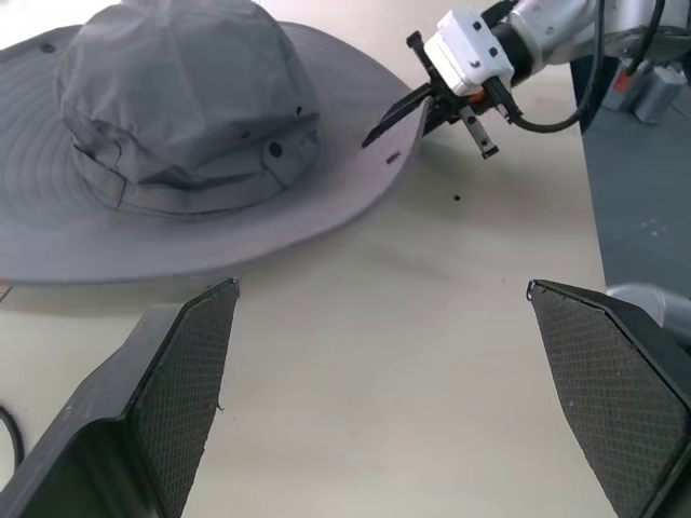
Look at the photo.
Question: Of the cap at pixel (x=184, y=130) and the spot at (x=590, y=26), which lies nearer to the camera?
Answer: the cap at pixel (x=184, y=130)

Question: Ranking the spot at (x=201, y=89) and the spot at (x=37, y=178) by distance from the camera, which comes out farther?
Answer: the spot at (x=37, y=178)

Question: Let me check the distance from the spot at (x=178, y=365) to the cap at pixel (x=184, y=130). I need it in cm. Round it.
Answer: about 16 centimeters

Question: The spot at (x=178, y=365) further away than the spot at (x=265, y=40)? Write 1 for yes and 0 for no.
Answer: 0

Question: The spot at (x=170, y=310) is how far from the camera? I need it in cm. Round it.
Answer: about 8 centimeters

